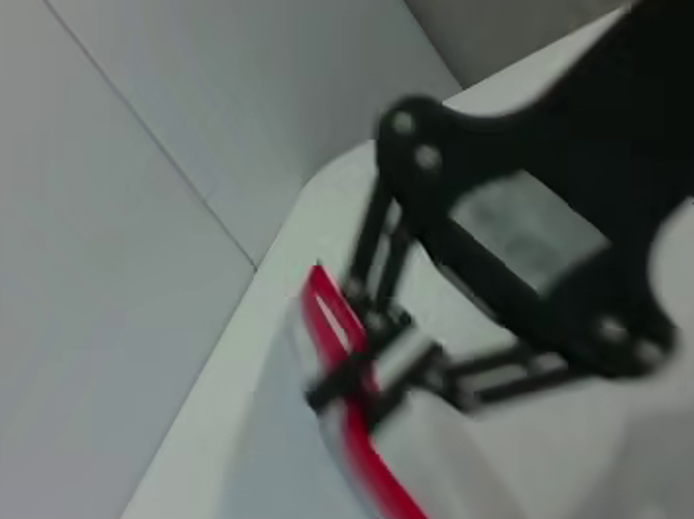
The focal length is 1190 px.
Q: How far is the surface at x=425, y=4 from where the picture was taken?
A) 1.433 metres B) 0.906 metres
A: B) 0.906 metres
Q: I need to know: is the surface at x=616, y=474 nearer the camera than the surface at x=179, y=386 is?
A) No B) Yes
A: B) Yes
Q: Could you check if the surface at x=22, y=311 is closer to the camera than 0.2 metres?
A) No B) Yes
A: A) No
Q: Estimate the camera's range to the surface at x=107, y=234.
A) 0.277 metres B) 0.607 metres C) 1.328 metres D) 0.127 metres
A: B) 0.607 metres
